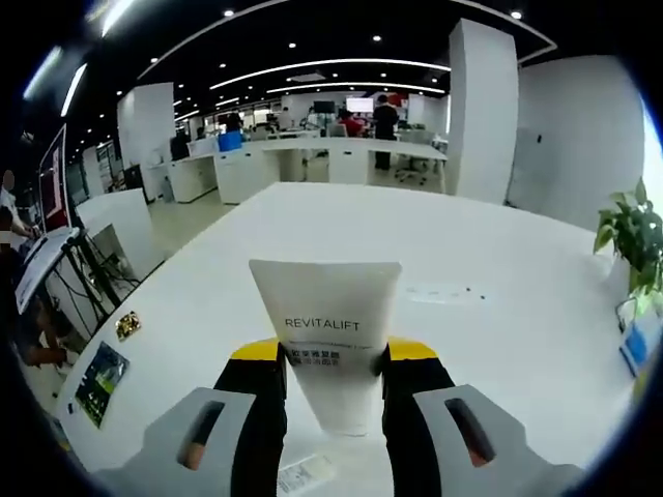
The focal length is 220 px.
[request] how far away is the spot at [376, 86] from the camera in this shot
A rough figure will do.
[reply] 4.9 m
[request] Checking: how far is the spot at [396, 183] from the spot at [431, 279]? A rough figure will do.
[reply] 3.3 m
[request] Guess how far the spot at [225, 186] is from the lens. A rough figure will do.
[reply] 2.6 m
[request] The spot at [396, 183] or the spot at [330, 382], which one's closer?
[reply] The spot at [330, 382]
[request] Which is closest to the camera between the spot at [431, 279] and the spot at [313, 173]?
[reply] The spot at [431, 279]
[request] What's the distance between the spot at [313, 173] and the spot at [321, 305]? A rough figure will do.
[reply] 4.0 m
